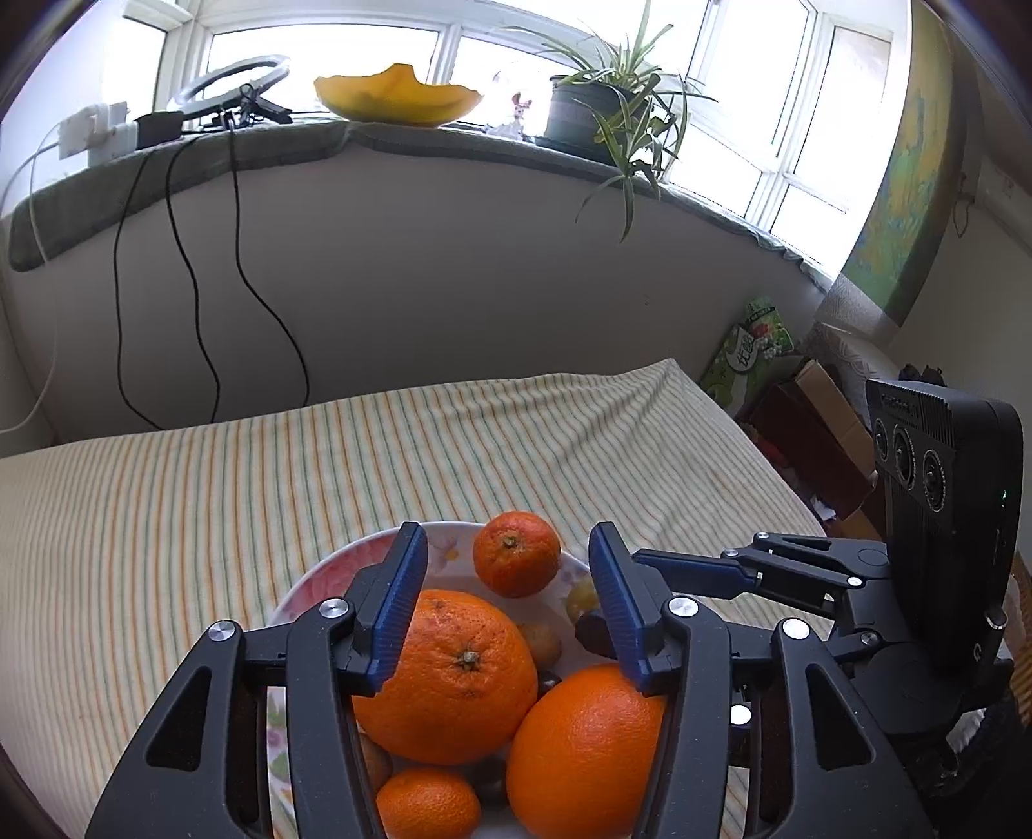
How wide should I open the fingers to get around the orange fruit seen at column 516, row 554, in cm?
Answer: around 3.8 cm
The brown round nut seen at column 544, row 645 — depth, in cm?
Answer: around 16.2 cm
